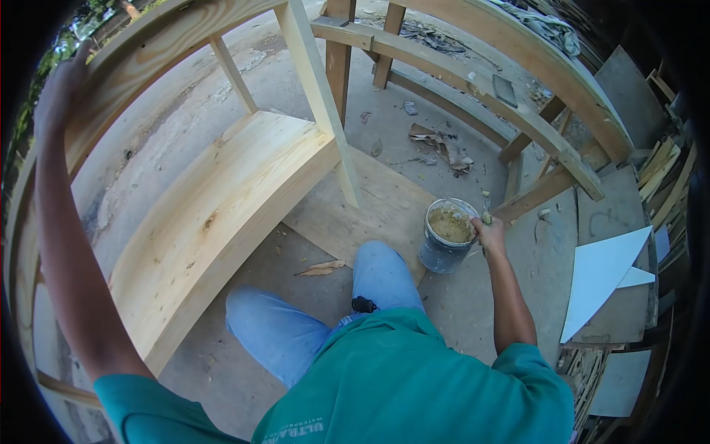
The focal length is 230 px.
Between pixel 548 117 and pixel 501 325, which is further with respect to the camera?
pixel 548 117

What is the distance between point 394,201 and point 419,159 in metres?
0.274

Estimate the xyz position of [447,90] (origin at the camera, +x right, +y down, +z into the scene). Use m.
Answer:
(0.595, -0.864, 1.210)

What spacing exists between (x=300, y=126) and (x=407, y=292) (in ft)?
1.664

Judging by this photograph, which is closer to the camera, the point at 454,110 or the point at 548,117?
the point at 548,117

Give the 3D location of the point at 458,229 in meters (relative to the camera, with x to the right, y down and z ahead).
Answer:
(0.361, 0.016, 0.742)

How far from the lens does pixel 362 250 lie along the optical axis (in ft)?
2.344

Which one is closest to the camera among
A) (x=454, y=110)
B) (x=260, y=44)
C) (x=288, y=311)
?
(x=288, y=311)

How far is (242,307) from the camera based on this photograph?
498 mm

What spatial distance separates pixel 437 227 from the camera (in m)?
0.745

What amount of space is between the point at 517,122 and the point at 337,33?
49.6 centimetres

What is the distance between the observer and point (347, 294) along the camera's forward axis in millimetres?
794

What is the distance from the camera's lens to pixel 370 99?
1.117 metres

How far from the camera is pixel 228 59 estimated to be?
1.565 feet

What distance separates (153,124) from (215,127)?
589 millimetres

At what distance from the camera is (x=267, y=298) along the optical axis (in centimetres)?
53.1

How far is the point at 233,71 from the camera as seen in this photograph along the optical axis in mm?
516

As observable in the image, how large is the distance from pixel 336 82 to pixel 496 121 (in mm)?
1172

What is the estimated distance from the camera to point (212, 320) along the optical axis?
0.702 metres

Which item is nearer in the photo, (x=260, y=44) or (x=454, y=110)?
(x=454, y=110)

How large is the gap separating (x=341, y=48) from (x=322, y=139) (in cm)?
36.9

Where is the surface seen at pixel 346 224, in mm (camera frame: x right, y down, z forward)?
(-31, -4, 864)

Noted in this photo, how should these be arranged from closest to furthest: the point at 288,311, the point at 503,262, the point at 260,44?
the point at 503,262 < the point at 288,311 < the point at 260,44
